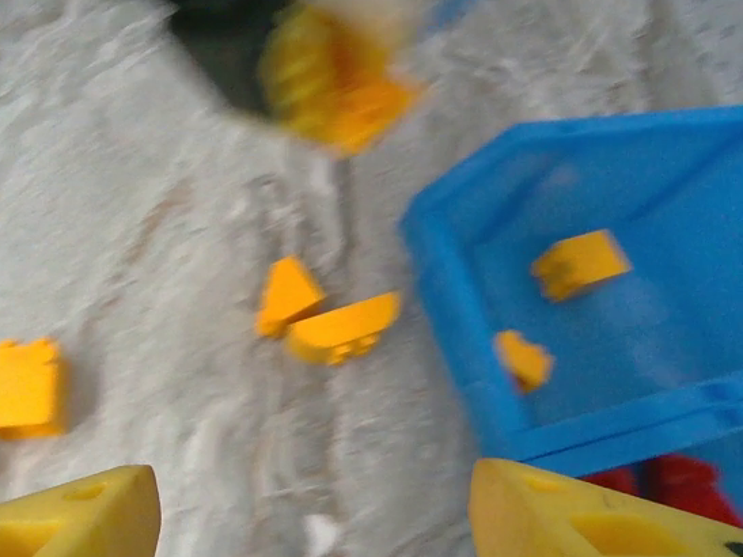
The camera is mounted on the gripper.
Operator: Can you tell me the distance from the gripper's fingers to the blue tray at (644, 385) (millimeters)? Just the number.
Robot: 328
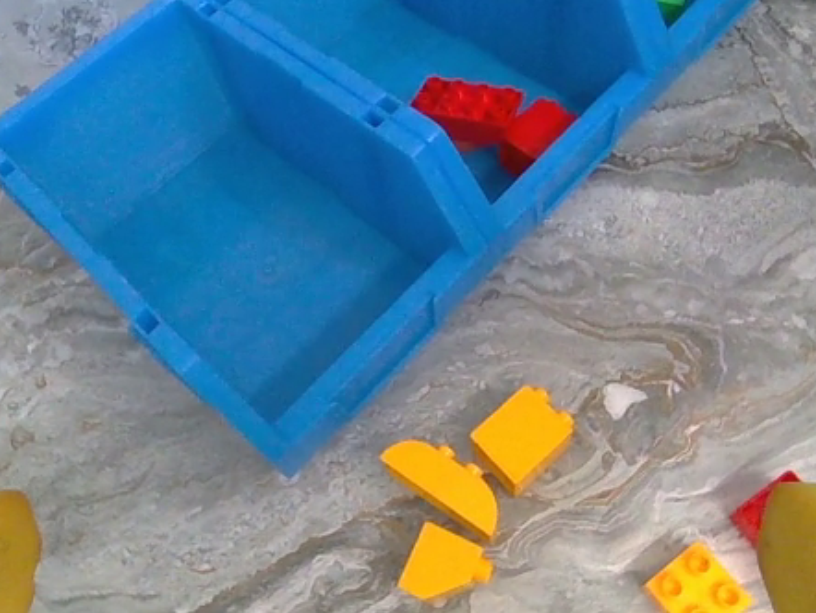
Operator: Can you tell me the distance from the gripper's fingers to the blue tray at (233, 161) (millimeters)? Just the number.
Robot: 427
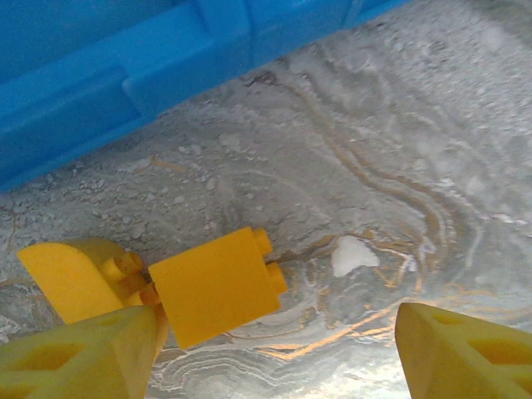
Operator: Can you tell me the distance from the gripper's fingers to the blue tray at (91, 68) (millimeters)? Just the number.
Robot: 89
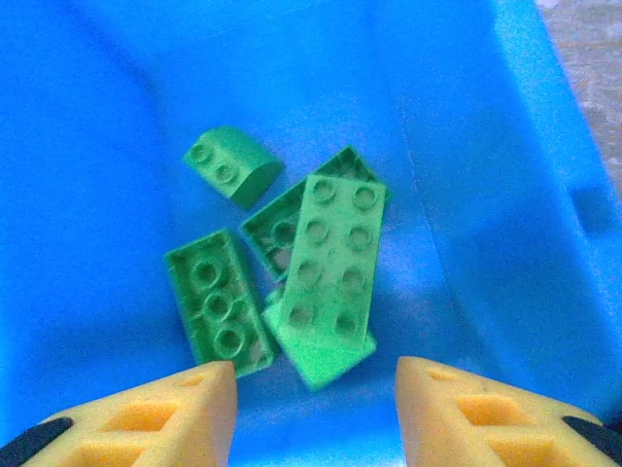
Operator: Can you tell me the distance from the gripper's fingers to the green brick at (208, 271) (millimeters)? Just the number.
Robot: 101
